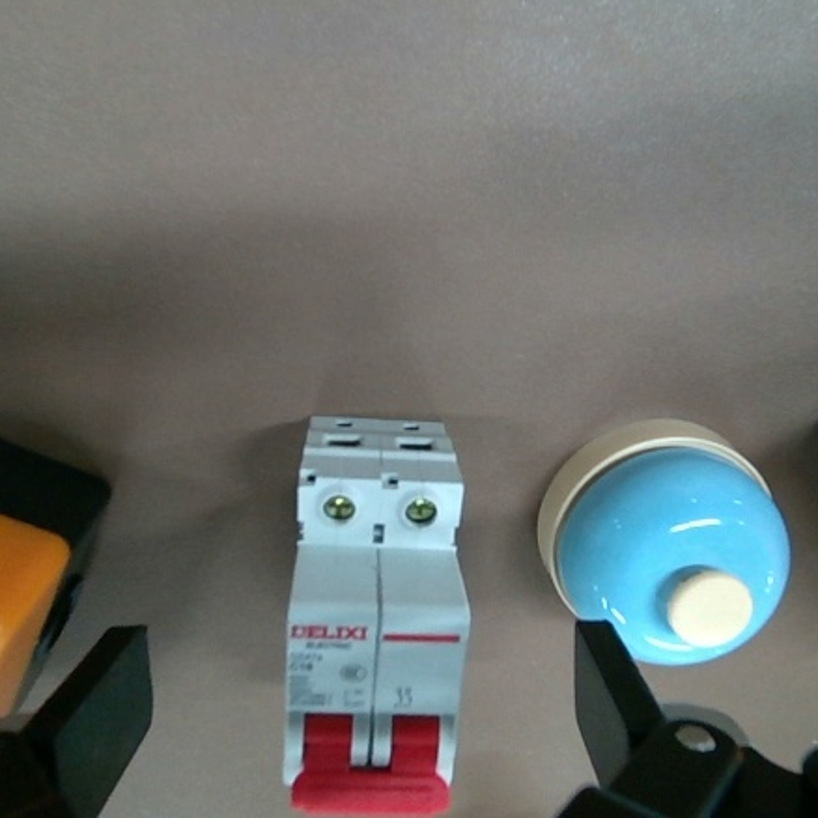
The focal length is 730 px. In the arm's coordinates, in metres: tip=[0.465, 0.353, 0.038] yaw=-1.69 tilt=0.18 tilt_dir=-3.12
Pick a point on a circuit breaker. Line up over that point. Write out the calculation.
Circuit breaker: at (378, 639)
Spot straight below the gripper: (362, 635)
Offset right in the image ≈ 0.004 m
Offset up in the image ≈ 0.015 m
Image right, in the arm's axes = (cos(yaw), sin(yaw)) = (cos(-1.69), sin(-1.69)) = (-0.119, -0.993)
Image up, in the arm's axes = (-sin(yaw), cos(yaw)) = (0.993, -0.119)
Move = offset right * image right + offset up * image up = 0.004 * (-0.119, -0.993) + 0.015 * (0.993, -0.119) = (0.014, -0.006) m
Goal = tip + move = (0.465, 0.353) + (0.014, -0.006) = (0.479, 0.347) m
Length of the move = sqrt(0.014^2 + (-0.006)^2) = 0.015 m
Lined up to begin with (within 0.02 m)? 0.015 < 0.02, so yes
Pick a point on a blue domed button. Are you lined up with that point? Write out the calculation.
Blue domed button: at (667, 546)
Spot straight below the gripper: (362, 635)
Offset right in the image ≈ 0.072 m
Offset up in the image ≈ 0.015 m
Image right, in the arm's axes = (cos(yaw), sin(yaw)) = (cos(-1.69), sin(-1.69)) = (-0.119, -0.993)
Image up, in the arm's axes = (-sin(yaw), cos(yaw)) = (0.993, -0.119)
Move = offset right * image right + offset up * image up = 0.072 * (-0.119, -0.993) + 0.015 * (0.993, -0.119) = (0.006, -0.073) m
Goal = tip + move = (0.465, 0.353) + (0.006, -0.073) = (0.471, 0.280) m
Length of the move = sqrt(0.006^2 + (-0.073)^2) = 0.073 m
Lined up (within 0.02 m)? 0.073 >= 0.02, so no
